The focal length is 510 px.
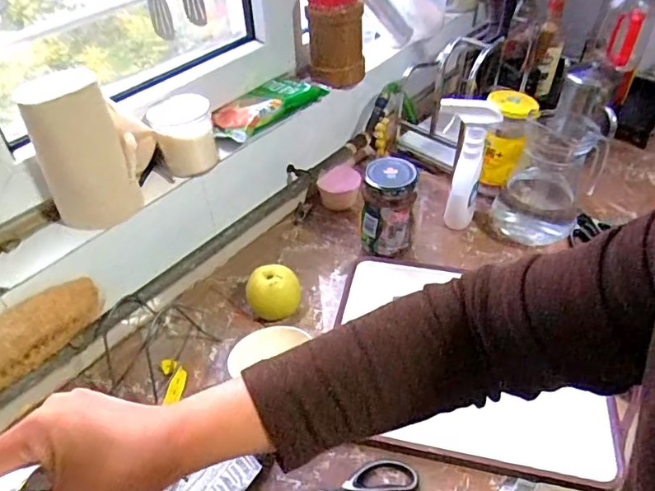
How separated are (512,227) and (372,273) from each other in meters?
0.273

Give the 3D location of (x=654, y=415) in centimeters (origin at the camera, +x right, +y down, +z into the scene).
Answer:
(14.3, 7.4, 22.3)

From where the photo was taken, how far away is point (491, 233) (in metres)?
0.874

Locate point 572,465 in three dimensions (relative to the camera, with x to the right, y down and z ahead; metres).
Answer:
(0.271, 0.243, 0.566)

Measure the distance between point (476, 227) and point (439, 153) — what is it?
0.617 ft

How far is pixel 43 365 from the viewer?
590mm

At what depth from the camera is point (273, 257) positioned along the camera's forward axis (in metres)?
0.871

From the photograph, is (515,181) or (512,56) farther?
(512,56)

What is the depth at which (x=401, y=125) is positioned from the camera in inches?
39.30

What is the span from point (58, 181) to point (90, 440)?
1.416 ft

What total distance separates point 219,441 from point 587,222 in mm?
777

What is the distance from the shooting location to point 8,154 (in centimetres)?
60.1

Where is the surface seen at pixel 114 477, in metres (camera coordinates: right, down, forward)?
(-0.116, 0.126, 0.274)

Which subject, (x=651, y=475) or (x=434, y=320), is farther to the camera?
(x=434, y=320)

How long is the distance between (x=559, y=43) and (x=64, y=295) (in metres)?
0.984

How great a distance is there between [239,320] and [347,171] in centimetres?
35.3

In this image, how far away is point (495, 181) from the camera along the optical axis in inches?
35.81

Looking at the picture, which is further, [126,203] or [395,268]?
[395,268]

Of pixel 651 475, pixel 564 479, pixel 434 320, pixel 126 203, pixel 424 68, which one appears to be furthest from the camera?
pixel 424 68

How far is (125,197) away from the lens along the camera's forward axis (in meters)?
0.654

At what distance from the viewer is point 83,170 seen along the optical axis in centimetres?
61.2

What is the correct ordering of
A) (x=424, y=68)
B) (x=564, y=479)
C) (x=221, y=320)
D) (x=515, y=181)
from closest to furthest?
(x=564, y=479) < (x=221, y=320) < (x=515, y=181) < (x=424, y=68)

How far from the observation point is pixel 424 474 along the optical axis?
0.588 m
